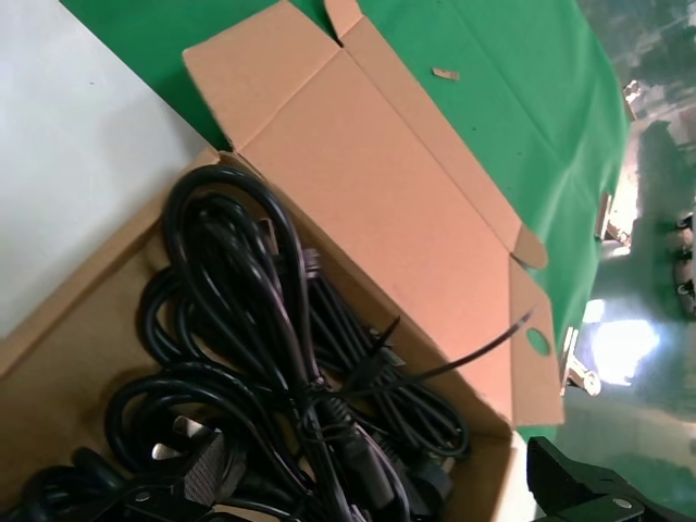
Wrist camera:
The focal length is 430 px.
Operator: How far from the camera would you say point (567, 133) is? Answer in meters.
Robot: It's 0.521m away.
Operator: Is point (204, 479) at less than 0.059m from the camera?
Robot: No
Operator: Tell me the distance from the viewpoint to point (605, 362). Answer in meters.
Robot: 2.158m from the camera.
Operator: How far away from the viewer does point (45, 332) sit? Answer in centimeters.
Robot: About 16.0cm.
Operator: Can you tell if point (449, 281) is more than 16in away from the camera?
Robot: No
